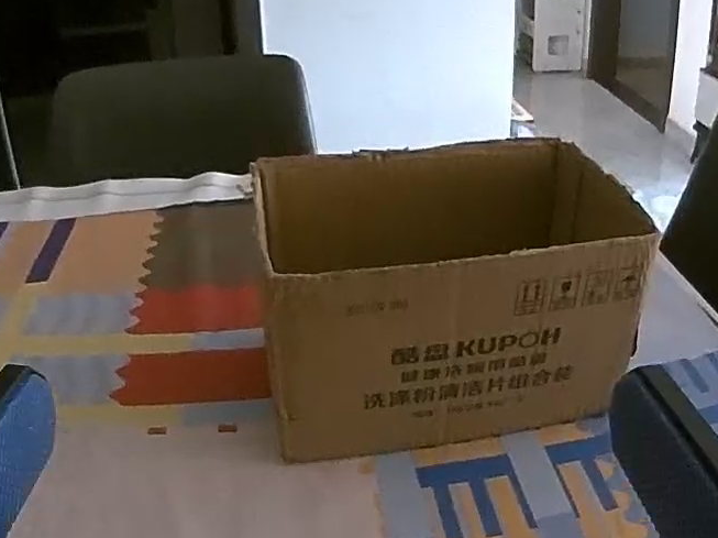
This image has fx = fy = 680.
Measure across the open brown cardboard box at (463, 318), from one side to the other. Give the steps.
Physical size ≈ 20.4 cm
Edge pixels: (449, 146), (474, 439)
Apparent size = √((474 - 449)² + (439 - 146)²) = 294 px
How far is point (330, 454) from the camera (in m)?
0.403
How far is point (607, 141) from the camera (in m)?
2.765
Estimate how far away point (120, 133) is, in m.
0.911
